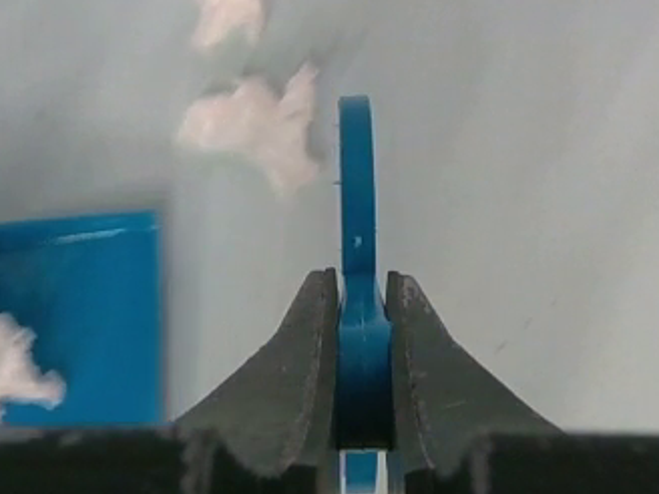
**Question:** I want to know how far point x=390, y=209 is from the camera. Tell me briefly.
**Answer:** The z-distance from the camera to point x=390, y=209 is 37.2 centimeters.

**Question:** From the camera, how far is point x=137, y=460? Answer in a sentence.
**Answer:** Relative to the camera, point x=137, y=460 sits at a depth of 3.6 centimeters.

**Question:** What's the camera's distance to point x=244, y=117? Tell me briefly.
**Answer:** The camera's distance to point x=244, y=117 comes out to 39.0 centimeters.

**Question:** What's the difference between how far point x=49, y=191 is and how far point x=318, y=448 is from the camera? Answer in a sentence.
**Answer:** In this image, point x=49, y=191 is behind point x=318, y=448 by roughly 32.7 centimeters.

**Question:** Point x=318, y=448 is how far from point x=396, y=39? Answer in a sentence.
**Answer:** The vector from point x=396, y=39 to point x=318, y=448 has a length of 33.2 centimeters.

